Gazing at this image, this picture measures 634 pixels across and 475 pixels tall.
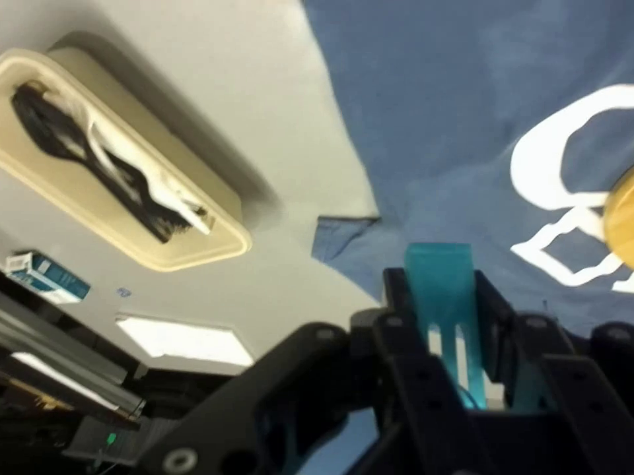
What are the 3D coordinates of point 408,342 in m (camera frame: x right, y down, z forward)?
(0.022, 0.025, 0.116)

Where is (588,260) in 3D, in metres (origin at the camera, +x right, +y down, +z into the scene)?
(0.218, 0.018, 0.378)

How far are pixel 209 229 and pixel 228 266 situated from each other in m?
0.113

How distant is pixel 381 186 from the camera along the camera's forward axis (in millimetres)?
379

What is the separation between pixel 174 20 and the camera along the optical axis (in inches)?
12.60

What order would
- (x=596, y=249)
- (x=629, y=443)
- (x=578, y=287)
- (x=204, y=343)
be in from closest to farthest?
(x=629, y=443) → (x=596, y=249) → (x=578, y=287) → (x=204, y=343)

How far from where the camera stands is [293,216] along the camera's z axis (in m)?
0.453

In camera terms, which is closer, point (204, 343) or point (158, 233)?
point (158, 233)

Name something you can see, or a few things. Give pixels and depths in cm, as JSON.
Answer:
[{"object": "tray", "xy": [49, 169], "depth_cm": 45.5}]

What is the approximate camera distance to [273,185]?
1.386 ft

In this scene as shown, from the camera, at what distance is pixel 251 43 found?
31.6 cm

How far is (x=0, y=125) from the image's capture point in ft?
1.408

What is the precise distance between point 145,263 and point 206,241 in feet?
0.264

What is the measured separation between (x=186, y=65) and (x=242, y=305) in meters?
0.367

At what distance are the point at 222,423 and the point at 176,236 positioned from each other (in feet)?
1.377

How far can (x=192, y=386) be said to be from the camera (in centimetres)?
212.9

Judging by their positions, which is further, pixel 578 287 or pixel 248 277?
pixel 248 277

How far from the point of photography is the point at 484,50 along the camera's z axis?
0.271 m
